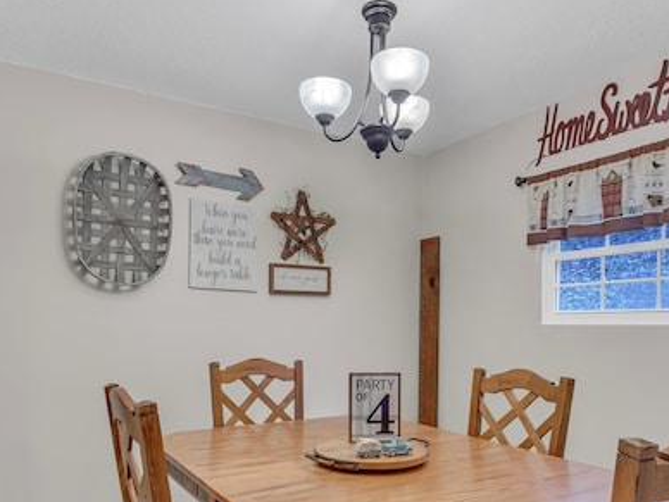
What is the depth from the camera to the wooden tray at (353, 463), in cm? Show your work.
Opposite edges: (306, 456), (429, 453)
True size parallel to the image plane ≈ 35.6 cm
Size in pixels = √((429 − 306)² + (456 − 453)²) = 123 px
Focal length ≈ 560 px
Depth = focal length × true size ÷ size in pixels = 560 × 35.6 ÷ 123 = 162.1 cm
